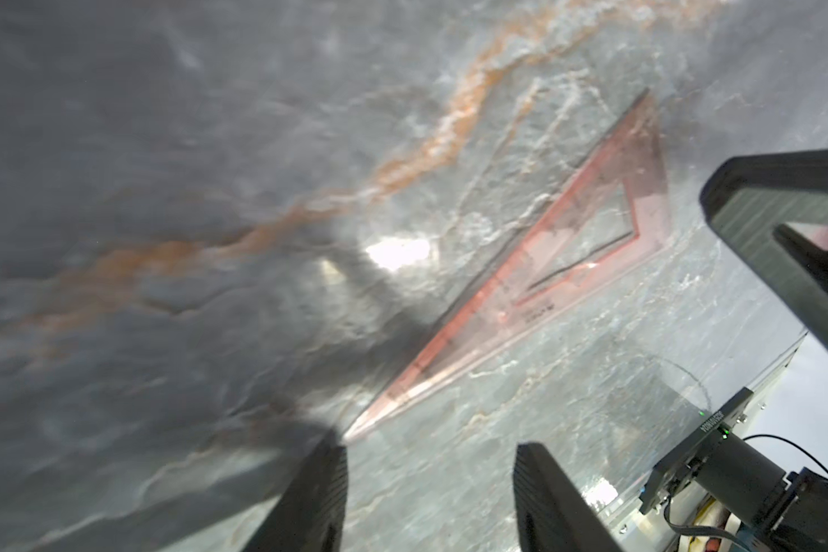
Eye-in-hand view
How long is a straight line from the fingertips to the brownish triangle ruler in cm? Around 5.5 centimetres to the brownish triangle ruler.
